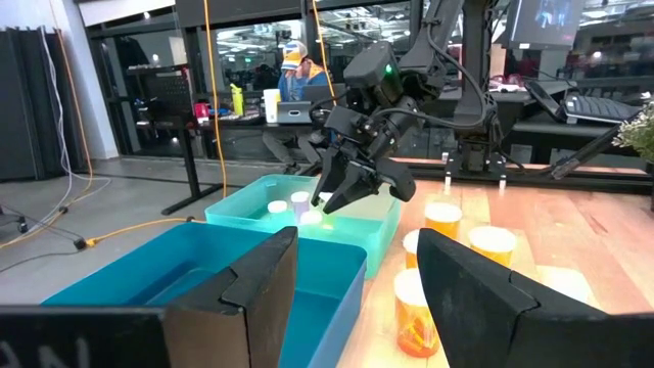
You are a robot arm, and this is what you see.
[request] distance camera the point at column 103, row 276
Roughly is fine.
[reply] 0.3m
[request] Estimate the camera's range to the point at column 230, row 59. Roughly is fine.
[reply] 3.8m
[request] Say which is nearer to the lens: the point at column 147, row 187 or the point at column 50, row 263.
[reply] The point at column 50, row 263
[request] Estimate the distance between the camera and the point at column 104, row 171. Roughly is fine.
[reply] 4.2m
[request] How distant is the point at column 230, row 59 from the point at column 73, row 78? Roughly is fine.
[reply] 2.1m
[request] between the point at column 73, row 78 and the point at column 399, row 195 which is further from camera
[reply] The point at column 73, row 78
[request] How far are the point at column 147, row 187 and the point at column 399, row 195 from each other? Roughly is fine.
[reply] 3.7m
